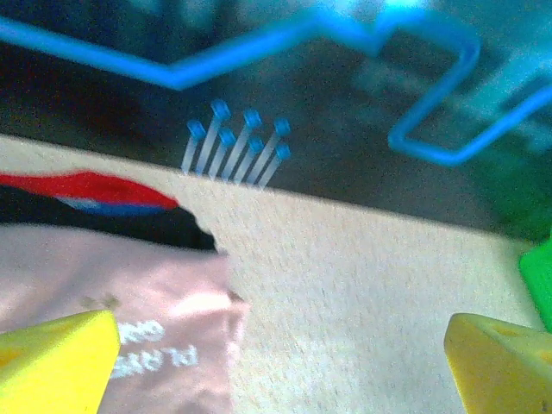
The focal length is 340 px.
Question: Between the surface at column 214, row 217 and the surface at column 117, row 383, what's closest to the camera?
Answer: the surface at column 117, row 383

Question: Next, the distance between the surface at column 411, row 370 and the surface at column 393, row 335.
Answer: 49 mm

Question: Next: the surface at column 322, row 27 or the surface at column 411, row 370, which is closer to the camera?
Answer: the surface at column 322, row 27

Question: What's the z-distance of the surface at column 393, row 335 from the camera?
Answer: 463 mm

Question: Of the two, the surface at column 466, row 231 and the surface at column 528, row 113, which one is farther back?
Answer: the surface at column 466, row 231

